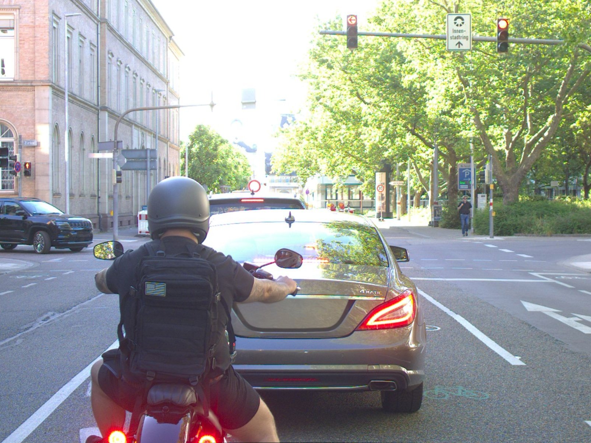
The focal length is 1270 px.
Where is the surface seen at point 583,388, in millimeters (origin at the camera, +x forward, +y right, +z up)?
(10449, 2381, -1367)

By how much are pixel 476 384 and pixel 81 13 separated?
1590 inches

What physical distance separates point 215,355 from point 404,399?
384 centimetres

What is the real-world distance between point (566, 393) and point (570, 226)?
43.7 m

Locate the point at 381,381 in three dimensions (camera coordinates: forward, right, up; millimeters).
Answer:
(7952, 542, -996)

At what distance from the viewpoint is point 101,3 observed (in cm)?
5804

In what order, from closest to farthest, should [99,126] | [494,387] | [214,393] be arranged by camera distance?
1. [214,393]
2. [494,387]
3. [99,126]

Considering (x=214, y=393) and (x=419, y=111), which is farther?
(x=419, y=111)

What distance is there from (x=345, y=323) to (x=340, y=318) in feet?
0.20

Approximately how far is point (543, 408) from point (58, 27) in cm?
4129

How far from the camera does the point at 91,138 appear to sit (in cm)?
5523

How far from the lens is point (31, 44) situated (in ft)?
158

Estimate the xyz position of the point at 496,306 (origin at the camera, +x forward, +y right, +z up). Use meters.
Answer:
(18.50, 2.94, -1.24)

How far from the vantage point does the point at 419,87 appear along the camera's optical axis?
6919 centimetres

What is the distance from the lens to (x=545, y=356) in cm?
1242

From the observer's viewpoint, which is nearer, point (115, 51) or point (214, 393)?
point (214, 393)

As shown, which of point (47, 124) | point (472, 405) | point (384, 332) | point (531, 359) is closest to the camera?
point (384, 332)

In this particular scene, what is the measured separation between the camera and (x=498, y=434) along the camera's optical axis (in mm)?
8331

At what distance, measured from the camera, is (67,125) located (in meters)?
49.8

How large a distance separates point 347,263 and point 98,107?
50.2m

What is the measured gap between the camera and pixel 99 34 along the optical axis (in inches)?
2261

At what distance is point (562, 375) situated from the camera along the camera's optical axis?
11.1m

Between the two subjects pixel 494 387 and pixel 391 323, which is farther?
pixel 494 387
